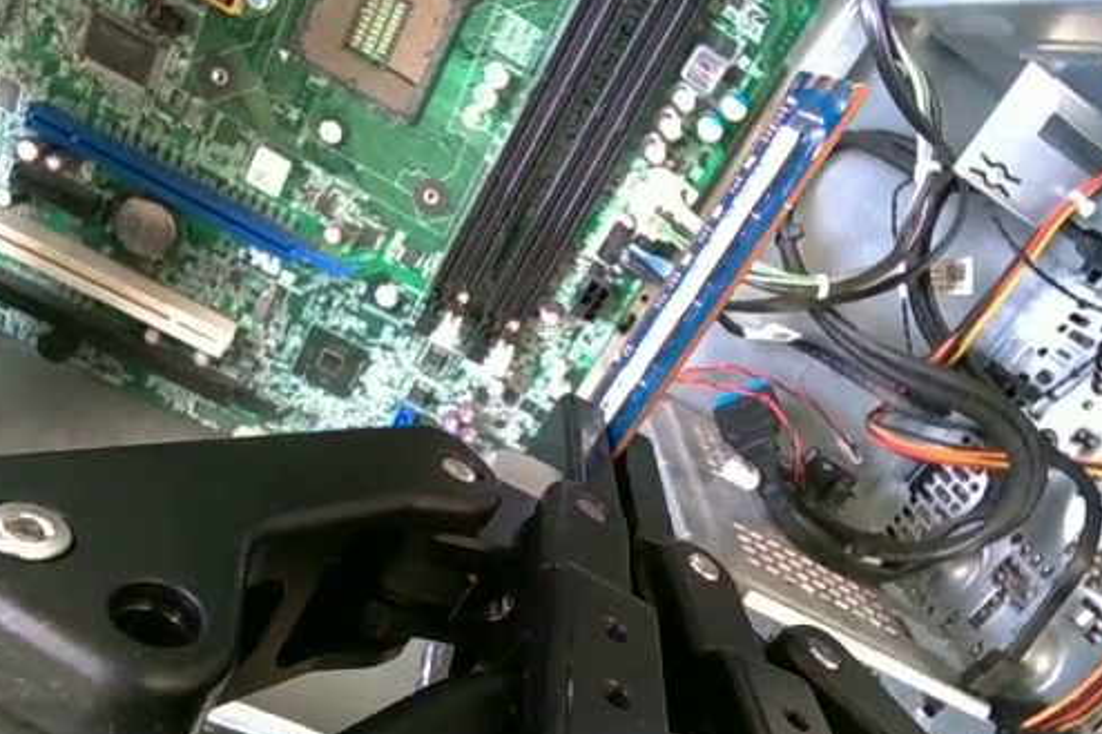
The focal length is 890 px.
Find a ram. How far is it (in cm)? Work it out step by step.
Position in the image: (726, 257)
Edge pixels: (604, 418), (834, 81)
Apparent span = √((834 - 604)² + (418 - 81)²) = 408 px
True span ≈ 6.8 cm
Distance from the camera = focal length · true span / apparent span = 890 · 6.8 / 408 = 14.8 cm
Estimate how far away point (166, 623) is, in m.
0.072
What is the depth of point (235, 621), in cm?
7.3
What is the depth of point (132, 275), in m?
0.308
